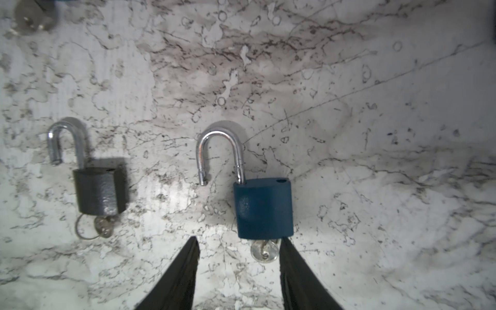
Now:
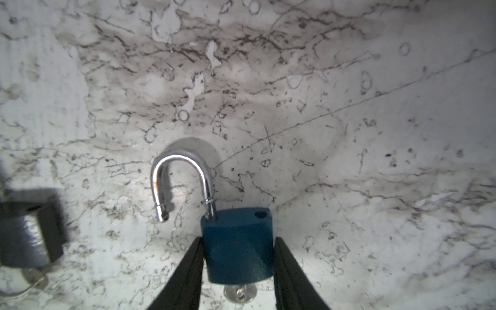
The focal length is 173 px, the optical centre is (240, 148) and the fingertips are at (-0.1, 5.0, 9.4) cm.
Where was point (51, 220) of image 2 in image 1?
[120, 180]
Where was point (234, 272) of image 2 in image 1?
[259, 227]
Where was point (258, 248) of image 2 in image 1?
[280, 207]
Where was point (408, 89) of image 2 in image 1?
[402, 78]
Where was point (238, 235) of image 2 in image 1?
[263, 195]
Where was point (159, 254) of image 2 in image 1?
[196, 215]
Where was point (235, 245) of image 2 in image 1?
[260, 203]
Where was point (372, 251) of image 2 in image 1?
[381, 223]
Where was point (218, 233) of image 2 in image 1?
[246, 193]
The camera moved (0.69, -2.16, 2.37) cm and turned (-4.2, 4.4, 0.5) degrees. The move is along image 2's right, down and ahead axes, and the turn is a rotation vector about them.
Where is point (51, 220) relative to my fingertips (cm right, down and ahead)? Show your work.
Match in image 1: (120, 180)
Lens distortion: small
Without the rotation = (120, 180) rotated by (4.2, -4.4, -0.5) degrees = (101, 170)
Shift in x = 101 - 51 = 50 px
Pixels from centre = 101 - 240 = -139 px
Depth = (focal length * move right - pixels from centre * move ahead) / shift = (173 * 0.69 - (-139) * 2.37) / 50 = (119.37 - (-329.43)) / 50 = 448.8 / 50 = 9.0 cm
Right of the camera: about -9.8 cm
Down from the camera: about 3.5 cm
Offset = (right, down, depth) - fingertips = (-9.8, 3.5, 9.0) - (-0.1, 5.0, 9.4) = (-9.7, -1.5, -0.4) cm
If I closed now, would that point be between the fingertips? no
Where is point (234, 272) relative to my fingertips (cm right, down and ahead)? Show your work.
Match in image 1: (259, 227)
Lens distortion: small
Without the rotation = (259, 227) rotated by (4.2, -4.4, -0.5) degrees = (246, 212)
Shift in y = 212 - 272 = -60 px
Pixels from centre = 212 - 148 = 64 px
Depth = (focal length * move down - pixels from centre * move ahead) / shift = (173 * (-2.16) - 64 * 2.37) / (-60) = (-373.68 - 151.68) / (-60) = -525.36 / (-60) = 8.8 cm
Right of the camera: about -0.3 cm
Down from the camera: about 5.9 cm
Offset = (right, down, depth) - fingertips = (-0.3, 5.9, 8.8) - (-0.1, 5.0, 9.4) = (-0.2, 0.9, -0.6) cm
If I closed now, would that point be between the fingertips? yes
